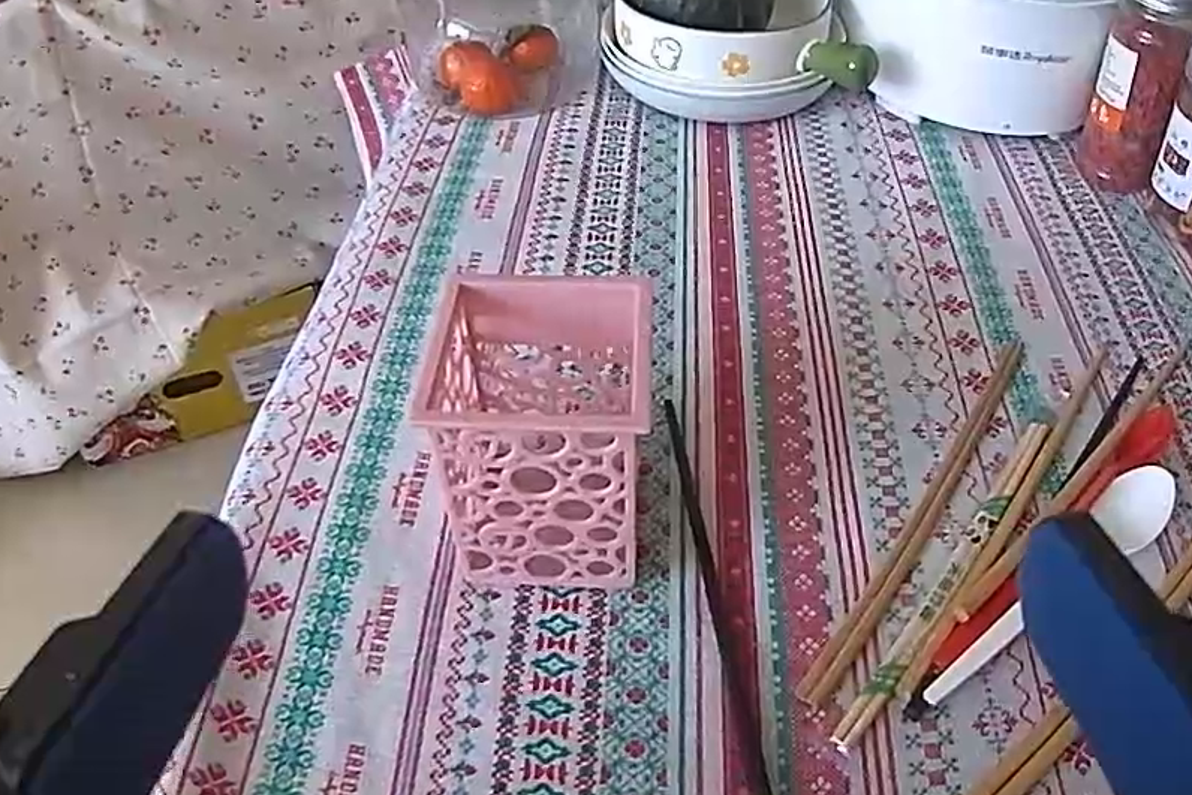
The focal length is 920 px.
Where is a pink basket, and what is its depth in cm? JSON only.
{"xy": [532, 482], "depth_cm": 30.5}
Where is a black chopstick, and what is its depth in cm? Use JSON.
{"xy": [731, 665], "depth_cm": 31.1}
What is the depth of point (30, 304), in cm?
64.1
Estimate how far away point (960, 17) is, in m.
0.55
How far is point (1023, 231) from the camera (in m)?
0.52
